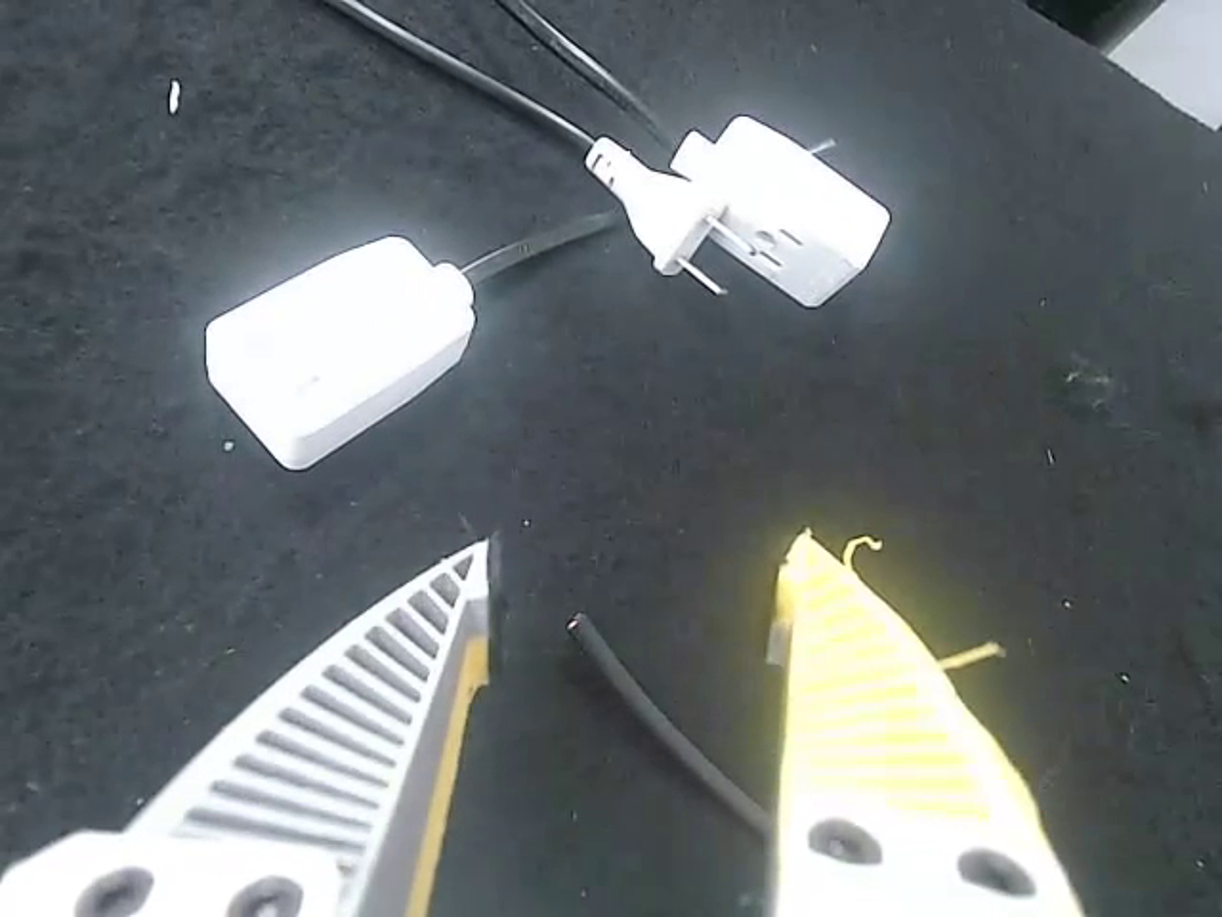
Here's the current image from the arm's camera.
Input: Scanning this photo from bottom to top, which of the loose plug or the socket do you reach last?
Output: The loose plug.
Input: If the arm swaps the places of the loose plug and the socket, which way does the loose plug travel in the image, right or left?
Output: Left.
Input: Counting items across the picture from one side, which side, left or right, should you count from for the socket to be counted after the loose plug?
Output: Right.
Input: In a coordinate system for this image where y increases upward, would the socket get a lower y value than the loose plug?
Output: Yes.
